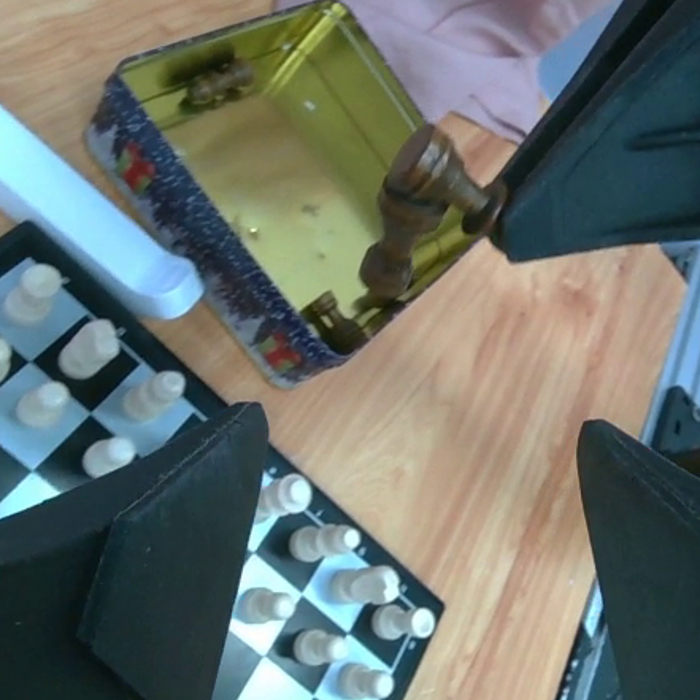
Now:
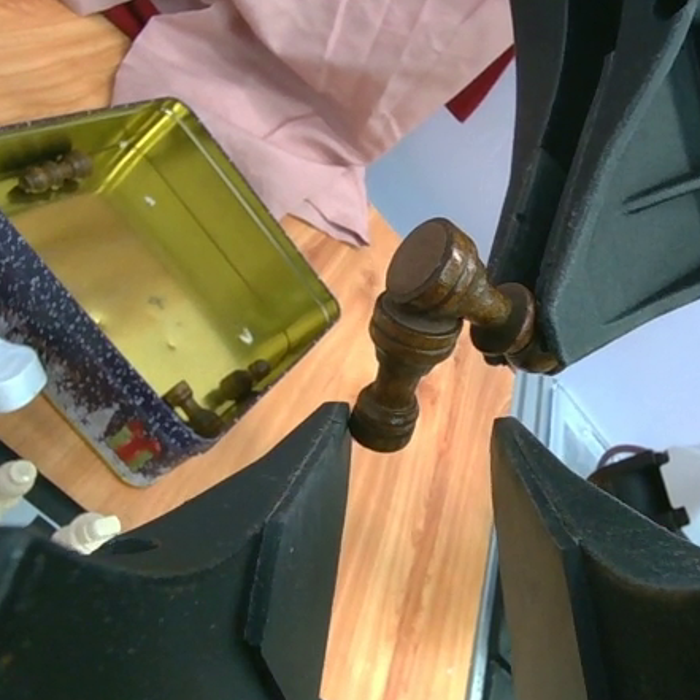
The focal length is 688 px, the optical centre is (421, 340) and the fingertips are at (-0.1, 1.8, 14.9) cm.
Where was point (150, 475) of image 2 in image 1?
[292, 380]
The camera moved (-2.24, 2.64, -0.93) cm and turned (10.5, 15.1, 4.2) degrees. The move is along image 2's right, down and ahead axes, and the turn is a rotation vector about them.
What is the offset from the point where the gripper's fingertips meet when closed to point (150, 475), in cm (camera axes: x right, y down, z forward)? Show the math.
In image 1: (292, 380)
Lens distortion: small
With the camera's turn undone = (292, 380) rotated by (-10.5, -15.1, -4.2) degrees = (91, 538)
Shift in y = 538 − 475 = 63 px
Pixels from centre = 538 − 340 = 198 px
Depth = (focal length × move down − pixels from centre × move ahead) ÷ shift = (688 × 2.64 − 198 × (-0.93)) ÷ 63 = (1816.32 − (-184.14)) ÷ 63 = 2000.46 ÷ 63 = 31.8 cm
Right of the camera = (x − centre x) × depth ÷ focal length = (150 − 421) × 31.8 ÷ 688 = -12.5 cm
Down from the camera = (y − centre y) × depth ÷ focal length = (475 − 340) × 31.8 ÷ 688 = 6.2 cm
Offset = (right, down, depth) − fingertips = (-12.5, 6.2, 31.8) − (-0.1, 1.8, 14.9) = (-12.4, 4.4, 16.9) cm
If I closed now, would that point be between the fingertips? no
